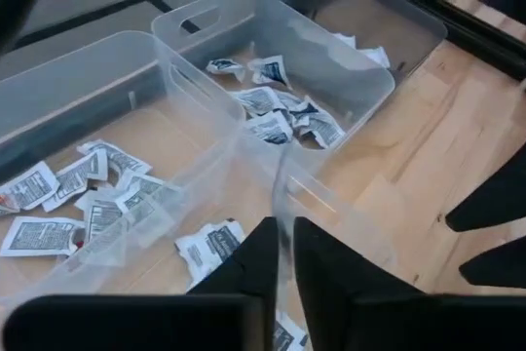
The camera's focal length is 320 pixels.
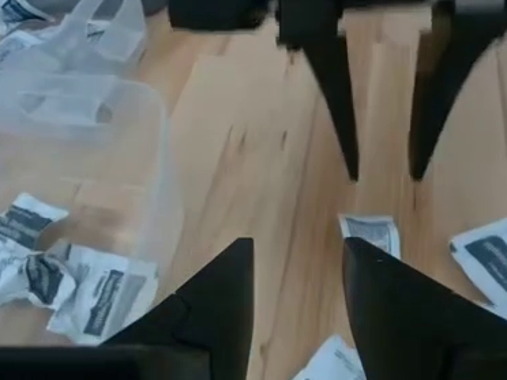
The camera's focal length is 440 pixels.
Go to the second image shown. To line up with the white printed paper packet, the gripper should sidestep right.
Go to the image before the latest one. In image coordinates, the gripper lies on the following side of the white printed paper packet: right.
